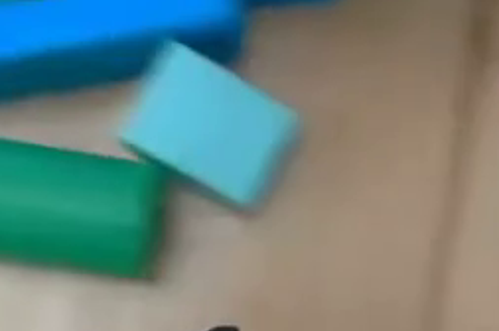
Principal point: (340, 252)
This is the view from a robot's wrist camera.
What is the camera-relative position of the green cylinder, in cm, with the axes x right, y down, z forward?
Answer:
(-7.3, -1.2, 14.3)
